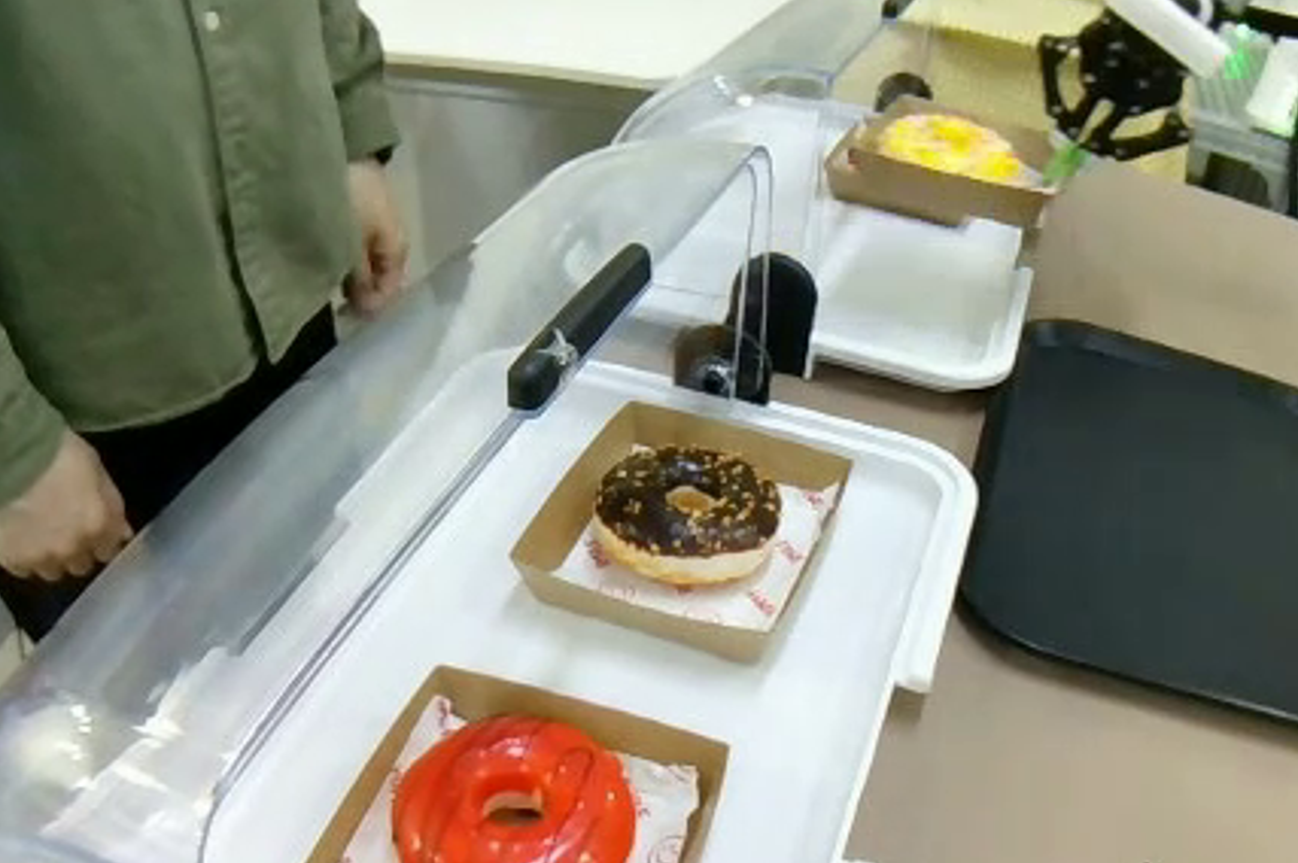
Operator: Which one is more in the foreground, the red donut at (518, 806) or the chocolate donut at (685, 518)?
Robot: the red donut
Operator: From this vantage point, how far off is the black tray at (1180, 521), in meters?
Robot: 0.673 m
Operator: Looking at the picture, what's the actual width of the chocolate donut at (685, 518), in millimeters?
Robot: 94 mm
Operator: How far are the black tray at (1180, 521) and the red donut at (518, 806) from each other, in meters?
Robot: 0.467 m
